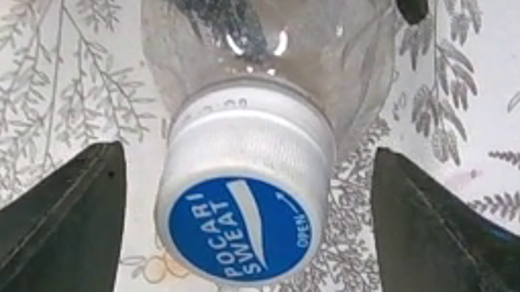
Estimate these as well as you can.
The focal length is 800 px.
Operator: From this photo, how wide is the white cap at (251, 146)? No need to be exact.
Robot: 1 inch
Operator: Compute the depth of the white cap at (251, 146) in camera coordinates. No need to be exact.
Robot: 5 inches
